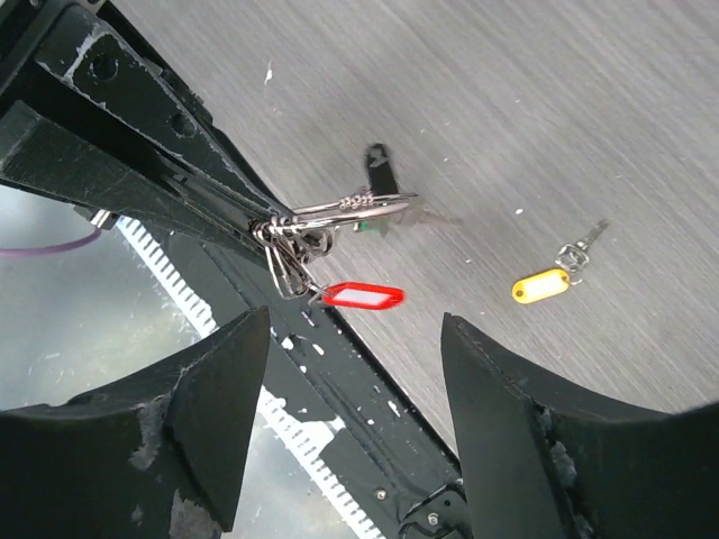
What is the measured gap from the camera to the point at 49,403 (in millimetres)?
535

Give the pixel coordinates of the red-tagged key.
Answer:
(360, 295)

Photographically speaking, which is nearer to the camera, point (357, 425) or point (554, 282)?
point (554, 282)

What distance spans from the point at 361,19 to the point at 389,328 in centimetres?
29.4

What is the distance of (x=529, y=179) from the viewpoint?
0.384m

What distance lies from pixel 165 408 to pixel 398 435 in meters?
0.389

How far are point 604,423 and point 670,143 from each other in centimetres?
39.6

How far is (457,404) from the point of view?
0.409 feet

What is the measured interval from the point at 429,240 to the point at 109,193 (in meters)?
0.298

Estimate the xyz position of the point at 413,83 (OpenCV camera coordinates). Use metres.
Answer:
(0.049, -0.171, 0.403)

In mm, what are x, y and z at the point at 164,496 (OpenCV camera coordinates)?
(-33, 38, 73)

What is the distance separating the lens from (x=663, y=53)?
13.86 inches

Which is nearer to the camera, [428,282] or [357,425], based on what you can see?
[428,282]

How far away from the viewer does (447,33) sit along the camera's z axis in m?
0.393

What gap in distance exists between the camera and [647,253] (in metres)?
0.365

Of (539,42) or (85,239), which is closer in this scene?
(539,42)

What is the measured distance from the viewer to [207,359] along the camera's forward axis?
98mm

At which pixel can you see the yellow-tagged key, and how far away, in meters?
[539,285], 0.383 meters

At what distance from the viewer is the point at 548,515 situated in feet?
0.234

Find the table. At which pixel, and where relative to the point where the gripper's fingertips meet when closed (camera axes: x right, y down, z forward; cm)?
(562, 113), offset (17.5, -15.1, 22.4)
